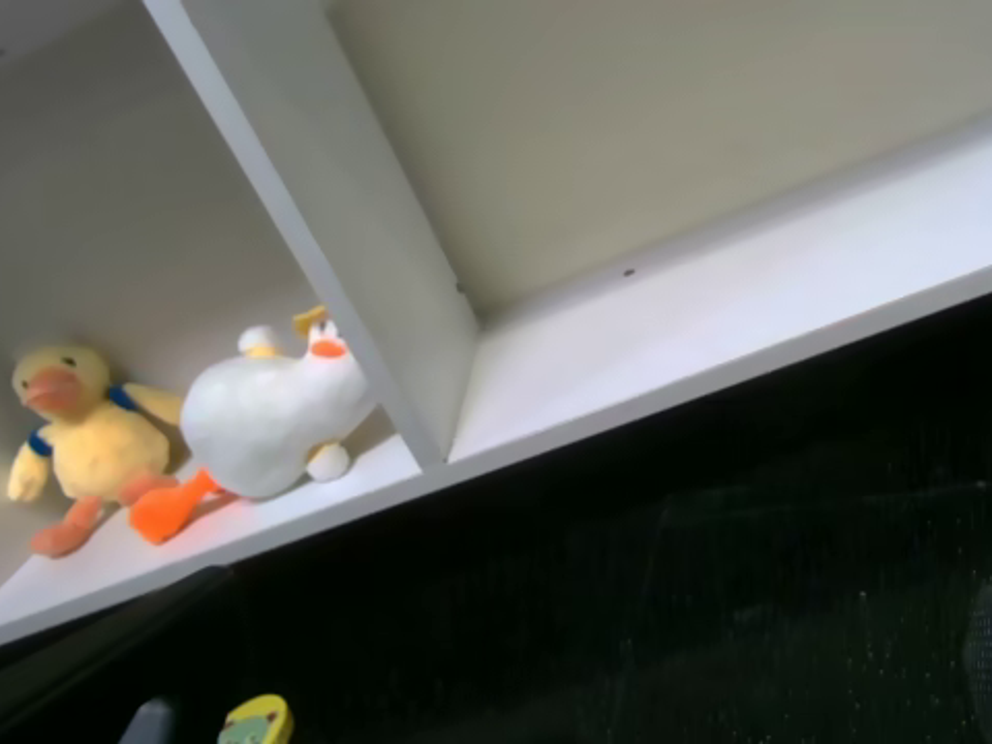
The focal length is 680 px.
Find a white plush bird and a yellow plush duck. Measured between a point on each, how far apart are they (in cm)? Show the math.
White plush bird: at (275, 406), depth ~ 33.9 cm
Yellow plush duck: at (106, 447), depth ~ 43.0 cm
Gap in the image plane ~ 15.2 cm
Depth gap = 43.0 - 33.9 = 9.1 cm
Distance = sqrt(gap in the image plane**2 + depth gap**2) = sqrt(15.2**2 + 9.1**2) = 17.7 cm
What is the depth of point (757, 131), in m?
0.46
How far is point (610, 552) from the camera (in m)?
0.36
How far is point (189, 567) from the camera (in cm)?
34.9
